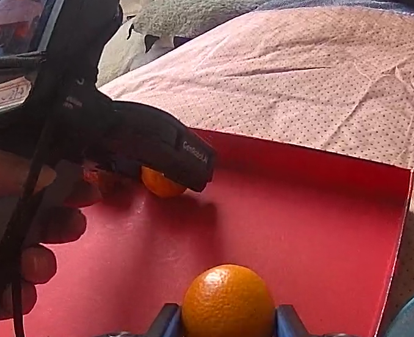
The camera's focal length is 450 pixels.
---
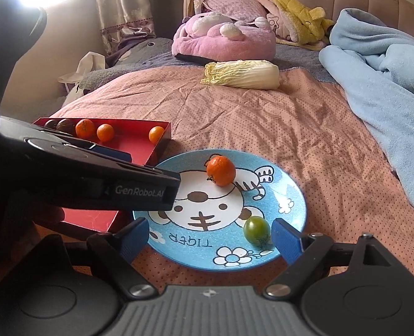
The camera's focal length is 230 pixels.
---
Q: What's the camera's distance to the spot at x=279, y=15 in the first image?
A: ~63.8 cm
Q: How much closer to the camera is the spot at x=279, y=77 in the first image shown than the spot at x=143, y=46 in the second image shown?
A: 85.3 cm
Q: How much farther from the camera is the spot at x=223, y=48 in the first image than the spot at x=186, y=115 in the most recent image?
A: 9.3 cm
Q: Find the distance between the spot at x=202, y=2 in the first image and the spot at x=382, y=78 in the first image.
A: ~63.0 cm
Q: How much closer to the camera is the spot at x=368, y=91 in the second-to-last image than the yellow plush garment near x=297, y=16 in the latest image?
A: 55.0 cm
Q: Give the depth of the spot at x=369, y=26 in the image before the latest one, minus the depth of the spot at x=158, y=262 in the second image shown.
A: 33.5 cm
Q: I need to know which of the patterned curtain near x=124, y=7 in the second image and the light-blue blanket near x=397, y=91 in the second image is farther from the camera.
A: the patterned curtain
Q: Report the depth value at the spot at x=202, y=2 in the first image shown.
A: ~98.9 cm
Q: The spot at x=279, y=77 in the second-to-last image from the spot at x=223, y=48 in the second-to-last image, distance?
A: ~10.6 cm
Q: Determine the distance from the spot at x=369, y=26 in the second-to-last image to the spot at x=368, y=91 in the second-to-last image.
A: ~17.5 cm
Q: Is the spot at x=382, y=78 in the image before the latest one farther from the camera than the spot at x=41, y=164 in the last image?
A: yes
